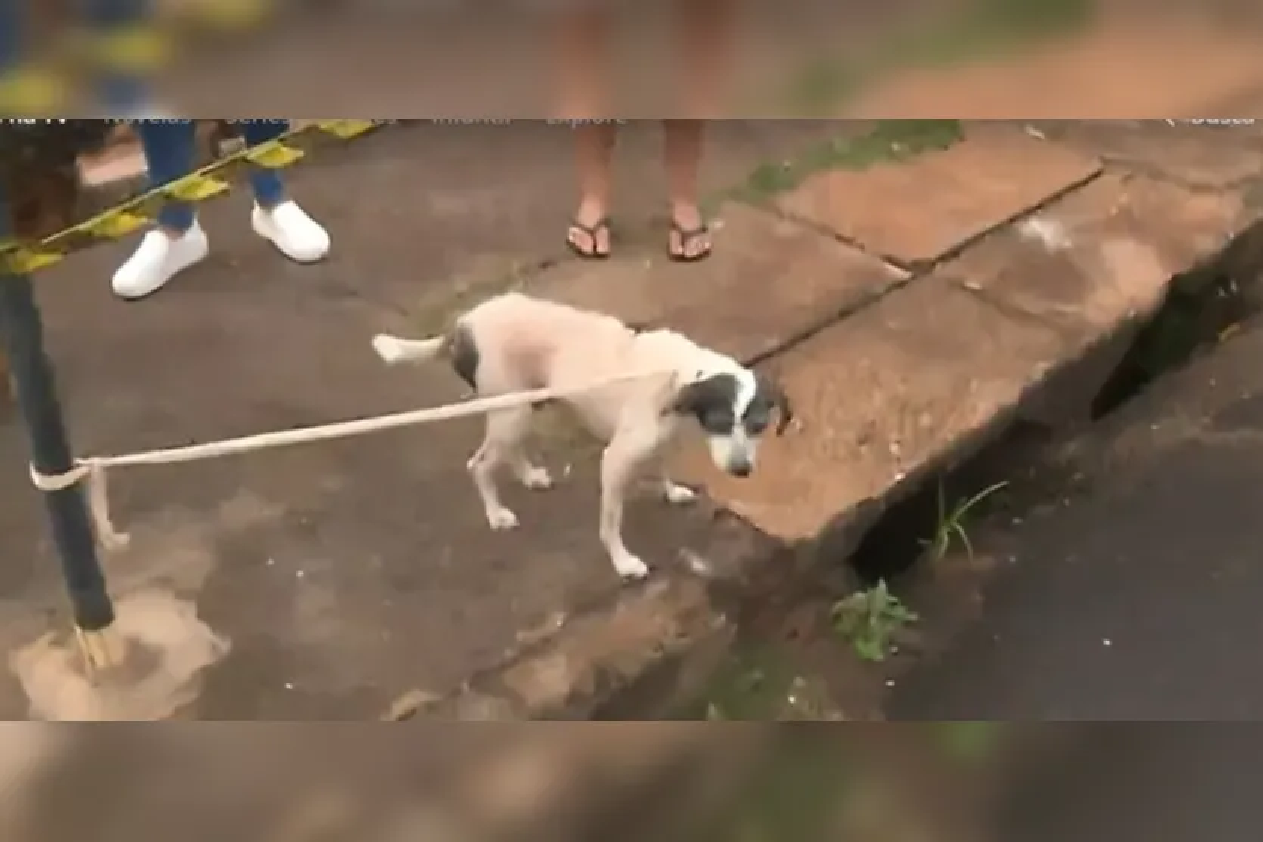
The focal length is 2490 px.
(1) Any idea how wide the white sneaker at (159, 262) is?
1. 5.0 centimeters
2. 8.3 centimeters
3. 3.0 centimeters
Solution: 2
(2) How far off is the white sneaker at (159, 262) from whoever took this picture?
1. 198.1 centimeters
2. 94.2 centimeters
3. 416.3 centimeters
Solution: 3
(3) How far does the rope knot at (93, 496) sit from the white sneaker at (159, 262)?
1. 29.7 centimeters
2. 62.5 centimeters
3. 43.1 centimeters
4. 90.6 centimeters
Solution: 3
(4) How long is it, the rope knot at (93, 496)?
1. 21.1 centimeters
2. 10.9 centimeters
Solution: 1
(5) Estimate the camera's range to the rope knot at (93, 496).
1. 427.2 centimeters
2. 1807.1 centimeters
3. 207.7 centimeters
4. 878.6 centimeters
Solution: 1
